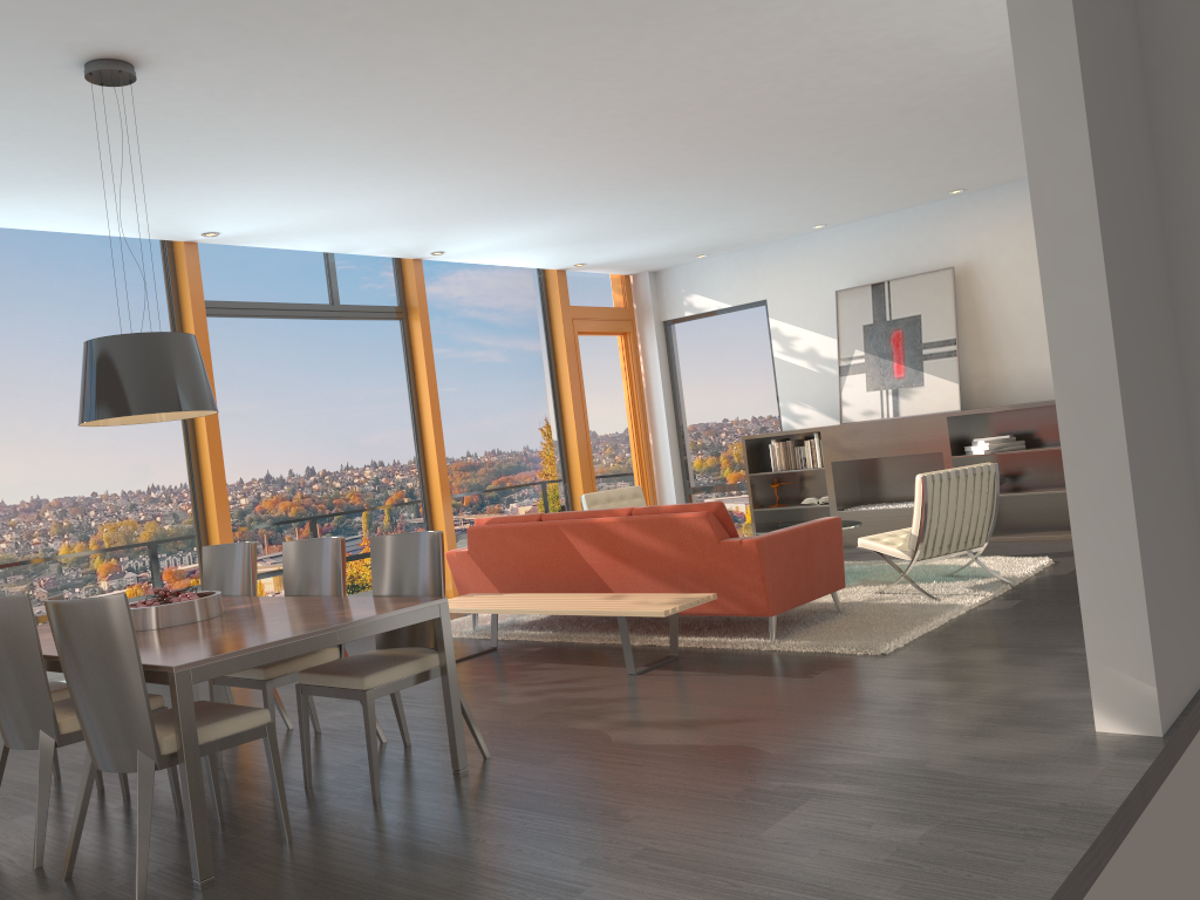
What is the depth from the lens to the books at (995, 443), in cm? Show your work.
Opposite edges: (972, 441), (1018, 441)
True span across the view ≈ 40.3 cm
Apparent span = 1018 - 972 = 46 px
Focal length ≈ 1040 px
Distance = focal length * true span / apparent span = 1040 * 40.3 / 46 = 911.1 cm
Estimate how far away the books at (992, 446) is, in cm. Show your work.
Opposite edges: (964, 448), (1024, 441)
True span across the view ≈ 53.7 cm
Apparent span = sqrt((1024 - 964)^2 + (448 - 441)^2) = 60 px
Distance = focal length * true span / apparent span = 1040 * 53.7 / 60 = 930.8 cm
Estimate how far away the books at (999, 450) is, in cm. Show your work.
Opposite edges: (965, 451), (1025, 448)
True span across the view ≈ 52.3 cm
Apparent span = sqrt((1025 - 965)^2 + (451 - 448)^2) = 60 px
Distance = focal length * true span / apparent span = 1040 * 52.3 / 60 = 906.5 cm
